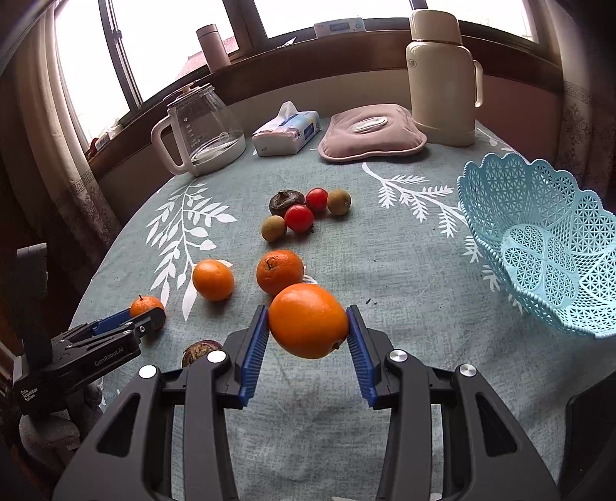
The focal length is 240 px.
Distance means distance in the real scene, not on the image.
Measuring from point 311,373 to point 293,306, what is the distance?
0.229 feet

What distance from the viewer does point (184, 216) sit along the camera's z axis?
13.90 inches

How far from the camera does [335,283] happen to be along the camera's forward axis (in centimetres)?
19.6

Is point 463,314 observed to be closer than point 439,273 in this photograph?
Yes

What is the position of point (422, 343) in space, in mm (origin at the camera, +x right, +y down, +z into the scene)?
(80, 63, 141)

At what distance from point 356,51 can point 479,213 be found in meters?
0.531

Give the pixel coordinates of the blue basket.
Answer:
(539, 246)

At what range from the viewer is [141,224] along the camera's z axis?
0.379 metres

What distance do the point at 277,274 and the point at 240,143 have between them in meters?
0.422

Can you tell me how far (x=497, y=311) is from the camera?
0.133 metres

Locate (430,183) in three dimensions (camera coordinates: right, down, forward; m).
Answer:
(0.154, -0.086, 0.255)

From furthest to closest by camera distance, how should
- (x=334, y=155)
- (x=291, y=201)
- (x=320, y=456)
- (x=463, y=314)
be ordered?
(x=334, y=155), (x=291, y=201), (x=463, y=314), (x=320, y=456)

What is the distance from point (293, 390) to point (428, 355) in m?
0.094

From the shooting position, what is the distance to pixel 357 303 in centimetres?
17.7

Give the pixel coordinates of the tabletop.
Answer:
(385, 246)

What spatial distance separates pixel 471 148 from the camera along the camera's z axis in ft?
0.970

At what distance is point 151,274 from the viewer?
0.898 feet

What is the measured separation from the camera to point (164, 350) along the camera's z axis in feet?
0.605

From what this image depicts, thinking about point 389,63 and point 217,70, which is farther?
point 217,70
